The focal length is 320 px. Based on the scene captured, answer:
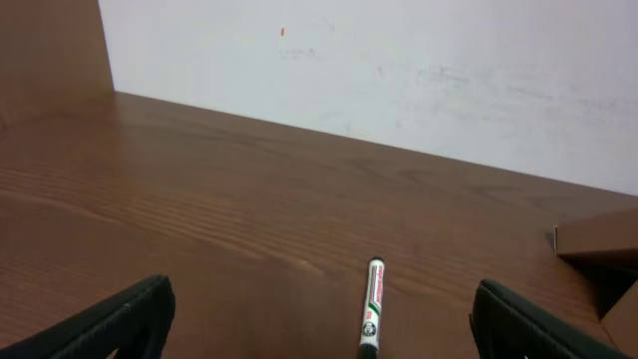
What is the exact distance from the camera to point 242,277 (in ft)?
1.022

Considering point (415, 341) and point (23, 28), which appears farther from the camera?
point (23, 28)

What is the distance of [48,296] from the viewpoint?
271mm

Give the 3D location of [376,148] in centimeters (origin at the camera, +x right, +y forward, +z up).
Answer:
(10.2, 61.2, 6.1)

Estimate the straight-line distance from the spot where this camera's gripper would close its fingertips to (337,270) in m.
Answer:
0.246

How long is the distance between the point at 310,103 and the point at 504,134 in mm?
354

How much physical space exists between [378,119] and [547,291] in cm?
37.8

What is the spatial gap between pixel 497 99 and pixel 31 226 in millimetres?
661

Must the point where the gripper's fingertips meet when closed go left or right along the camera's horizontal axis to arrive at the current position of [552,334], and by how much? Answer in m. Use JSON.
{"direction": "right", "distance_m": 0.047}

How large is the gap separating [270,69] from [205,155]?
214mm

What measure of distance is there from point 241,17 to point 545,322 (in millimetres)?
639

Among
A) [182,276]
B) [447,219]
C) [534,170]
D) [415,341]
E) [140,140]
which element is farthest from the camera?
[534,170]

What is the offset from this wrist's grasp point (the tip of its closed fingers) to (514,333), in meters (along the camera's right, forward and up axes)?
(0.046, -0.020, -0.002)

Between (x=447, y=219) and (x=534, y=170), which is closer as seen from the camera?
(x=447, y=219)

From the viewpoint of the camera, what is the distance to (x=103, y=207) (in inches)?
14.95

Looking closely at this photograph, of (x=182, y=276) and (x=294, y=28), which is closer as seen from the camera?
(x=182, y=276)

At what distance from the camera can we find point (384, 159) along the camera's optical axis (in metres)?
0.573

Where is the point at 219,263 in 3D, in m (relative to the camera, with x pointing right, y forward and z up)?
(-0.102, 0.323, -0.083)

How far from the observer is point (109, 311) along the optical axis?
2.73 inches

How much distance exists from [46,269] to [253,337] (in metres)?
0.206

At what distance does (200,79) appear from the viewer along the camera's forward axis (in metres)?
0.664

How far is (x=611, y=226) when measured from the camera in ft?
1.137

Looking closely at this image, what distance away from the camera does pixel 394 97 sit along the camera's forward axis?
57.9cm

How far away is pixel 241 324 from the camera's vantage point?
0.269 metres

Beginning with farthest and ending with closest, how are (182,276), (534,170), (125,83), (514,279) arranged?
(125,83)
(534,170)
(514,279)
(182,276)

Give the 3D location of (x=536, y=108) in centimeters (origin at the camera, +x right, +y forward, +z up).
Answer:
(35.4, 52.9, 11.9)

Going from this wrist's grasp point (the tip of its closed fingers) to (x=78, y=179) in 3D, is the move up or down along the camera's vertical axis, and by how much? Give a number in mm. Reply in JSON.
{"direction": "up", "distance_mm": 36}
